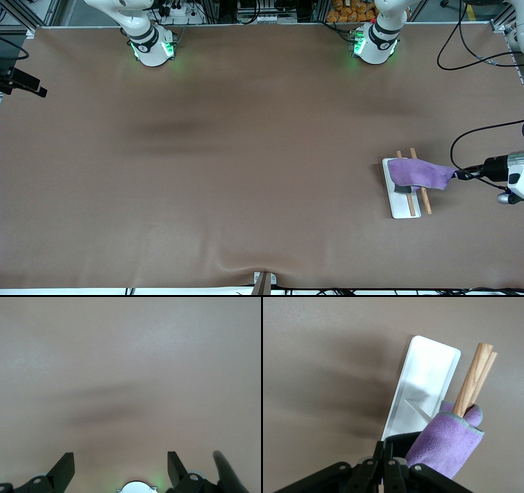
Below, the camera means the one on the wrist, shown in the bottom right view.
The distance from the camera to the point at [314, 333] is 23 centimeters.
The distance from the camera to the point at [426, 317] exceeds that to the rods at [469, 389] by 9 centimeters.
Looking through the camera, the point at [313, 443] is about 29 centimeters away.
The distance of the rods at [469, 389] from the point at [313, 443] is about 28 centimeters.
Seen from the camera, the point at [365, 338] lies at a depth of 26 centimeters.
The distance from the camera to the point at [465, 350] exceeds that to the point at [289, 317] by 10 centimeters.
